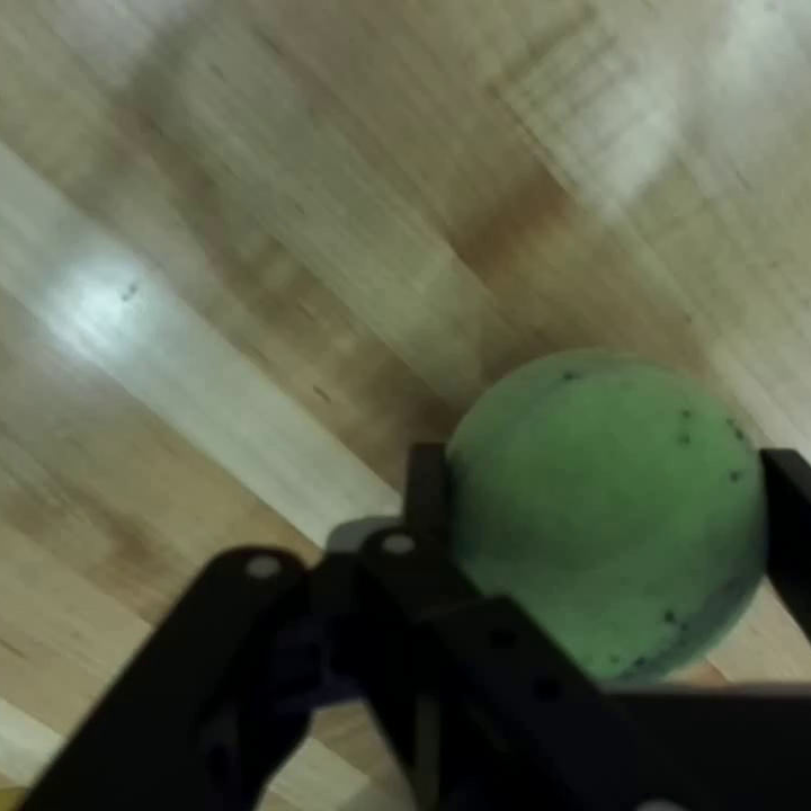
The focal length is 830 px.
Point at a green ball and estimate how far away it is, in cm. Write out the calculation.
Pixel: (603, 529)
Endpoints: (480, 397), (745, 611)
Span in pixels = √((745 − 480)² + (611 − 397)²) = 341 px
True span ≈ 6.3 cm
Depth = focal length × true span / span in pixels = 830 × 6.3 / 341 = 15.3 cm
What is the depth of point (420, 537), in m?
0.122
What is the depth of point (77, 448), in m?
0.204
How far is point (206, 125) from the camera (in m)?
0.169
